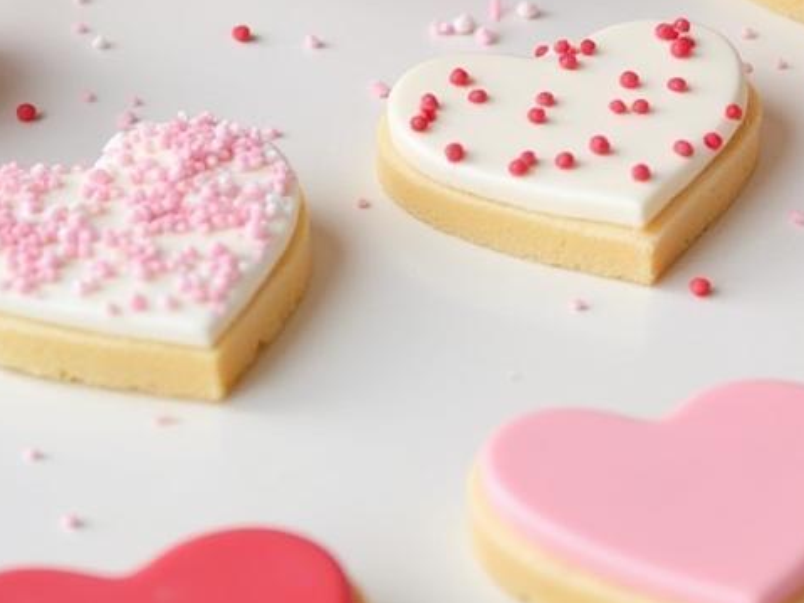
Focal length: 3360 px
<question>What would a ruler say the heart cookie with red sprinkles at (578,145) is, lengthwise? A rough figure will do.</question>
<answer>Maybe 6 cm.</answer>
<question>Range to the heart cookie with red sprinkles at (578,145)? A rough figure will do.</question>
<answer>The depth is 55 cm.</answer>
